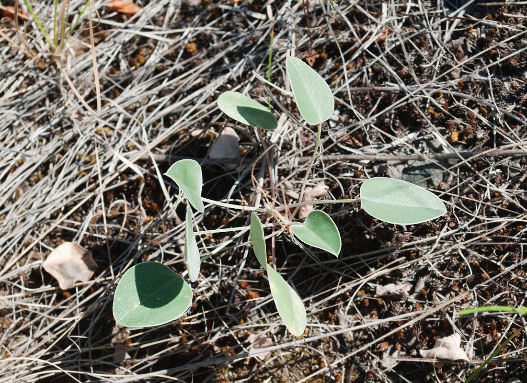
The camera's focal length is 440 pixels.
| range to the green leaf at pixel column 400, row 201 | 18 cm |
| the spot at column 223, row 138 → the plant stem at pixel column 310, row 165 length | 6 cm |
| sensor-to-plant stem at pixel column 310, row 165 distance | 20 cm |
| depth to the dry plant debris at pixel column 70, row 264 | 22 cm |
